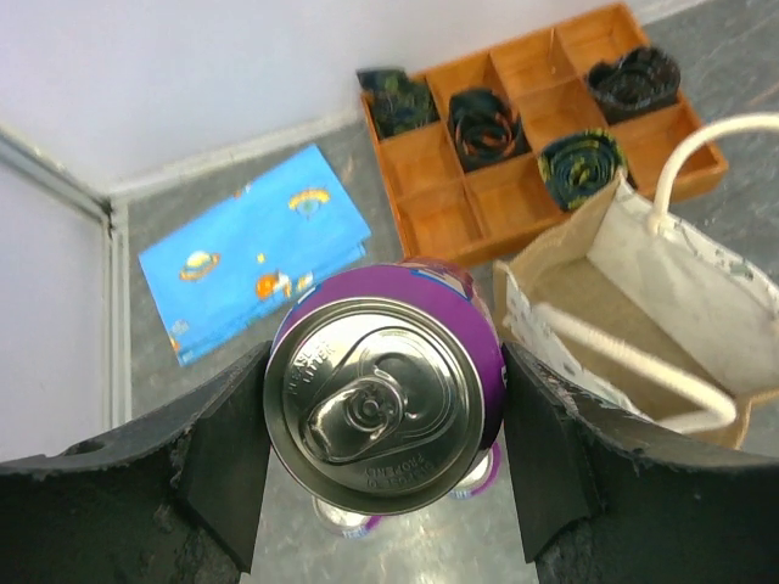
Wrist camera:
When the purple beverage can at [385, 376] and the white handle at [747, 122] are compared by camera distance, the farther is the white handle.
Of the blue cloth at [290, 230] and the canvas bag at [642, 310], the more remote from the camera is the blue cloth.
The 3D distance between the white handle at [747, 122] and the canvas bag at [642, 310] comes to 226 millimetres.
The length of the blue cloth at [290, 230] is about 284 millimetres.
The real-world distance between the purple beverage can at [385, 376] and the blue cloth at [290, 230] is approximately 524 millimetres.
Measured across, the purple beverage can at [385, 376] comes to 63 millimetres.
